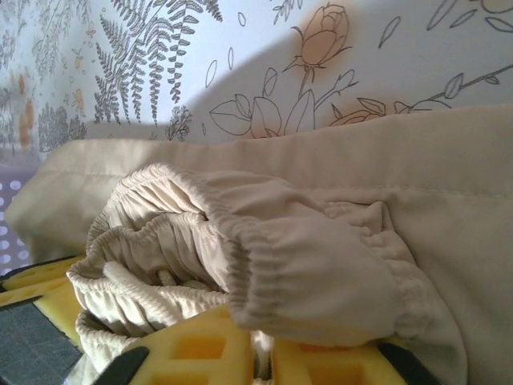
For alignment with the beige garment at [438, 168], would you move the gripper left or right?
My answer: right.
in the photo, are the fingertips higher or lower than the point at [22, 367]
In the photo, the fingertips appear higher than the point at [22, 367].
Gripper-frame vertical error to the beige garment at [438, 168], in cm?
The gripper should go 4.2 centimeters up.
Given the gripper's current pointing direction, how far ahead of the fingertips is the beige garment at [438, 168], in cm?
0.8 centimeters more.
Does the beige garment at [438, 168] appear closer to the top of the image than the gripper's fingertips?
Yes.
